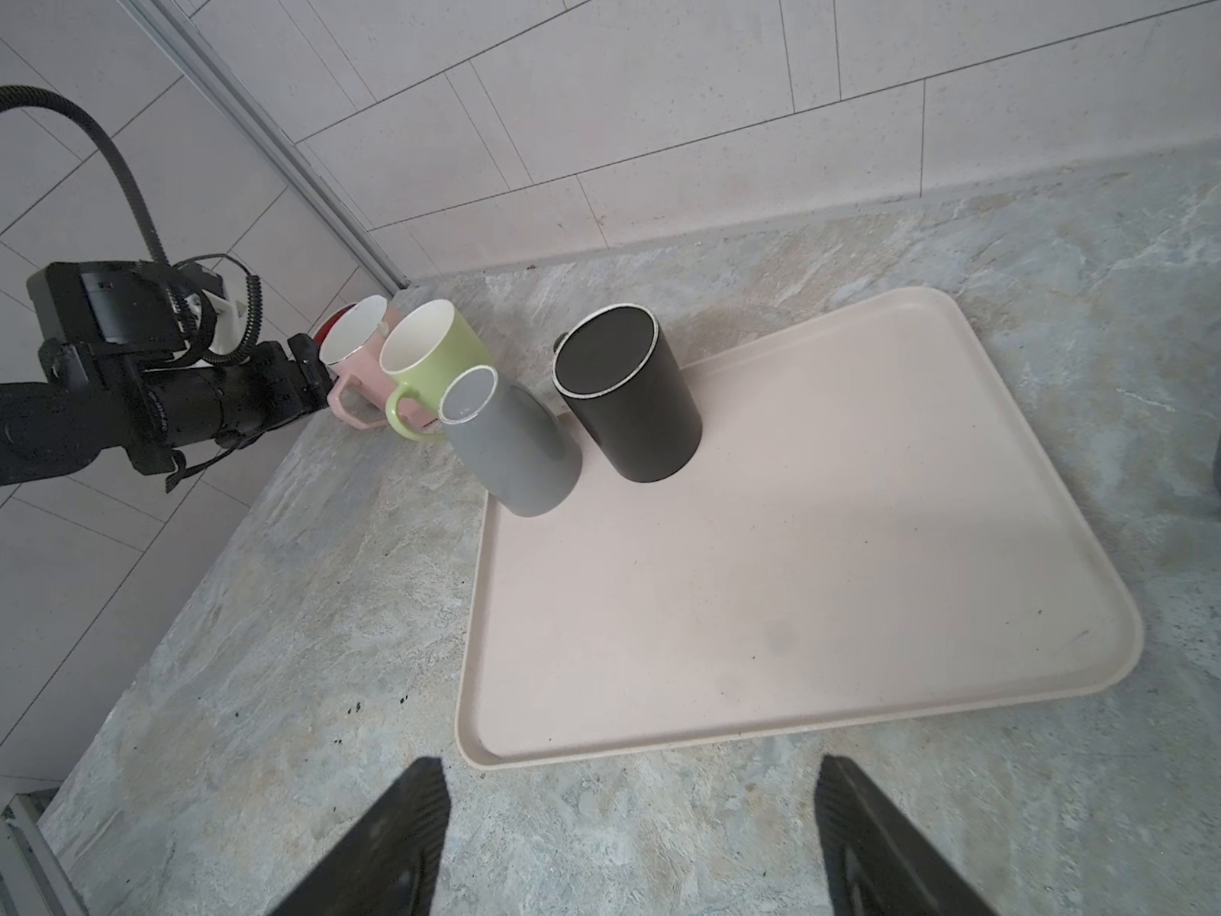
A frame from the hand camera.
(1) To help a person at the camera spot the black mug at <615, 370>, should I tell them it's right or left of the light green mug at <426, 373>?
Options: left | right
Solution: right
(2) Which edge should a side-to-side scan start from, left or right, if the light green mug at <426, 373> is meant to come after the black mug at <615, 370>?
Options: right | left
Solution: right
